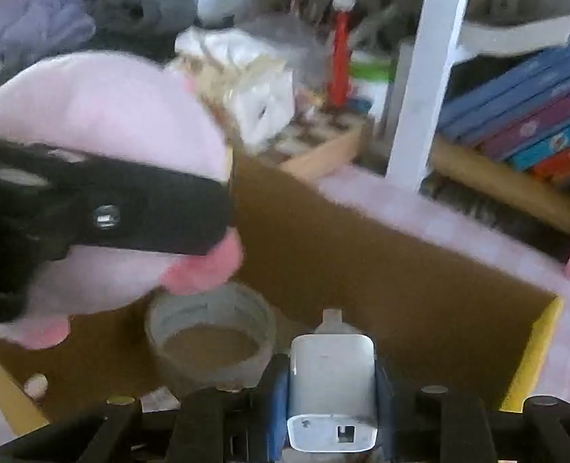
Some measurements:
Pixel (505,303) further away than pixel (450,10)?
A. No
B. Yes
A. No

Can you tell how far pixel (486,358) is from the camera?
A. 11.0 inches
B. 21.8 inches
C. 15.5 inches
A. 11.0 inches

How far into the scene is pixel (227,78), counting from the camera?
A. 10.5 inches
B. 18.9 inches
B. 18.9 inches

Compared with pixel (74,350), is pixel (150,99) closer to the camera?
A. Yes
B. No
A. Yes

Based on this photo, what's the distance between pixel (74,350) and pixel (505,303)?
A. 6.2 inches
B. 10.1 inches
B. 10.1 inches

